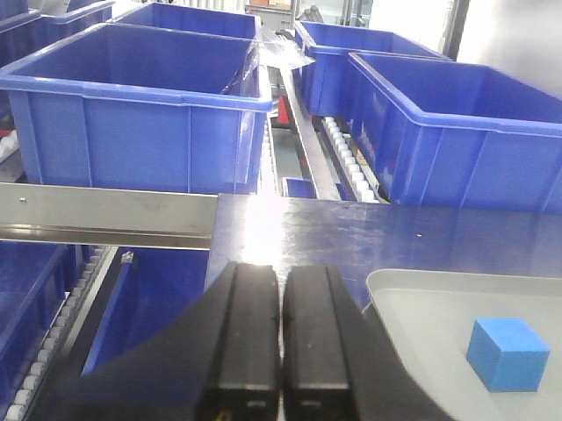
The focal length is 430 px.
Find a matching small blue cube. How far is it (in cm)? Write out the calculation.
Location: (507, 353)
Opposite edges: (507, 317), (507, 391)
Size in the image = 391 - 317 = 74 px
True size: about 5.1 cm
Depth = focal length * true size / size in the image = 430 * 5.1 / 74 = 29.6 cm
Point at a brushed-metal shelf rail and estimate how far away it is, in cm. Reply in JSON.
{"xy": [105, 220], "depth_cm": 65.2}
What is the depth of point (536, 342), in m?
0.304
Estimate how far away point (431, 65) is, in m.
0.929
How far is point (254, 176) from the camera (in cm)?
64.6
